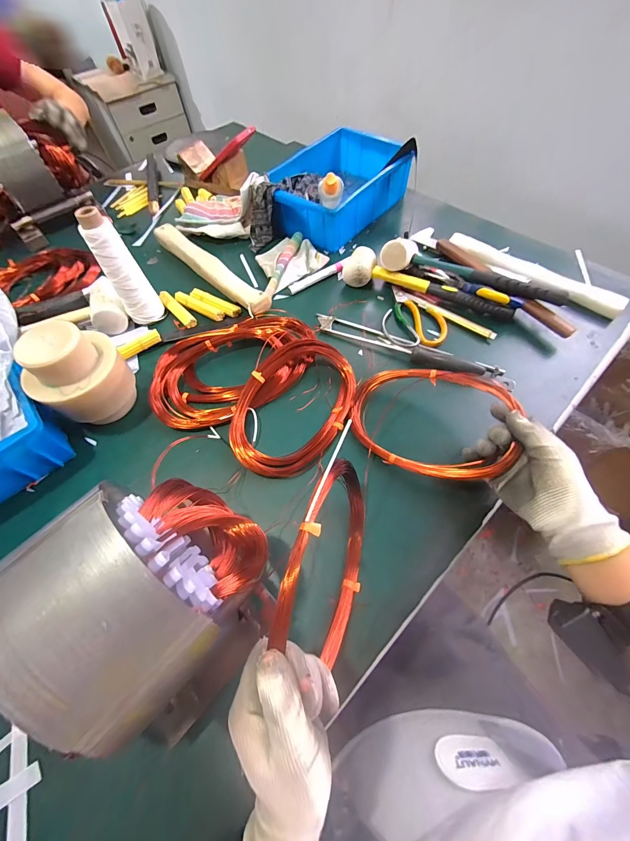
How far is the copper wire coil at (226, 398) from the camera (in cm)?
48.6
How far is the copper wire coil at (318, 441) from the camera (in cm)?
44.8
